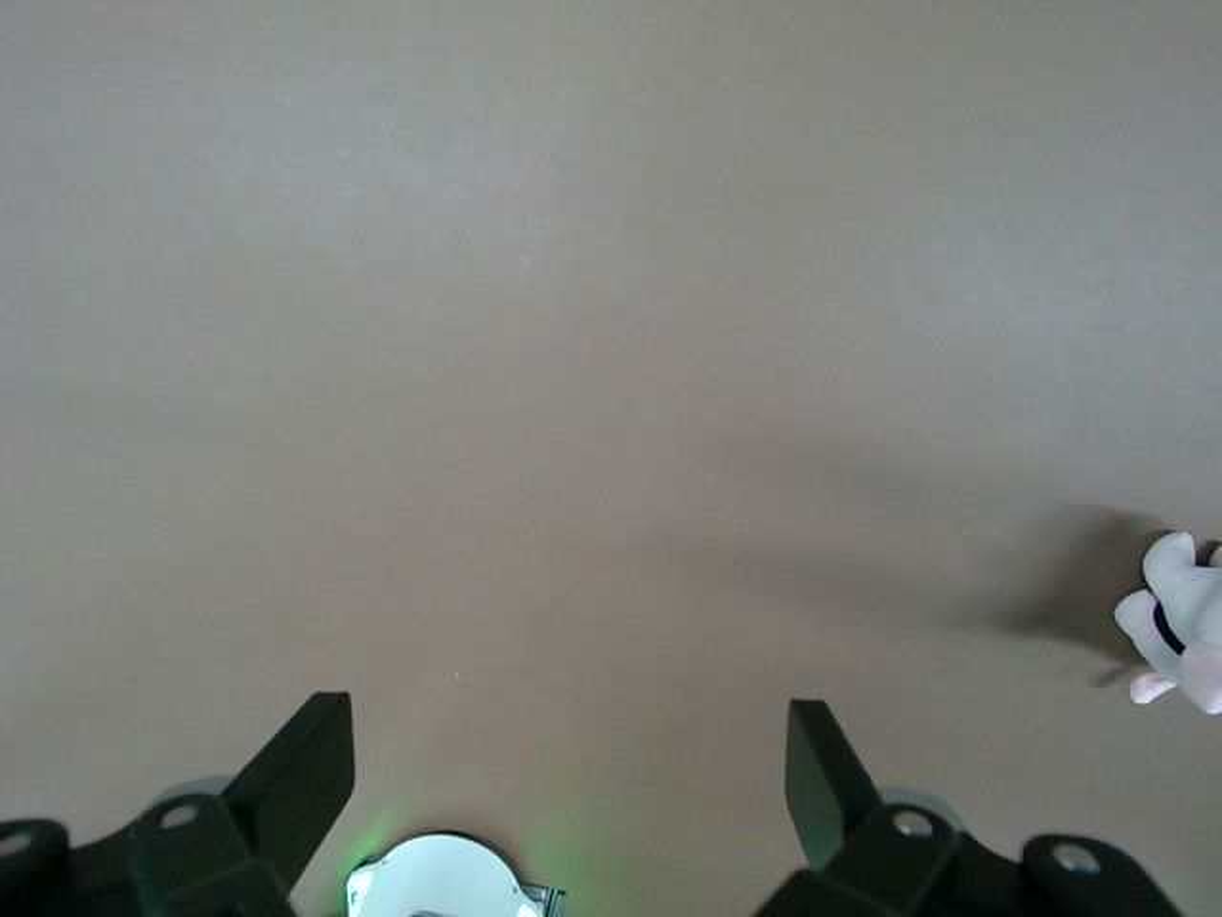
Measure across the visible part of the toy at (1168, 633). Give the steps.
Real size ≈ 12.0 cm
Edges: (1168, 535), (1168, 688)
Size in pixels = 688 - 535 = 153 px
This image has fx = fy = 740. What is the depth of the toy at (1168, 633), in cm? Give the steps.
Depth = focal length * real size / size in pixels = 740 * 12.0 / 153 = 58.0 cm
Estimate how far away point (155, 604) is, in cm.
62.8
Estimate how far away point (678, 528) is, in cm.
59.2
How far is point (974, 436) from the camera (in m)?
0.567
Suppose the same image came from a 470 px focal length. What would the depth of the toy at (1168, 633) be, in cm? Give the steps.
Depth = focal length * real size / size in pixels = 470 * 12.0 / 153 = 36.9 cm
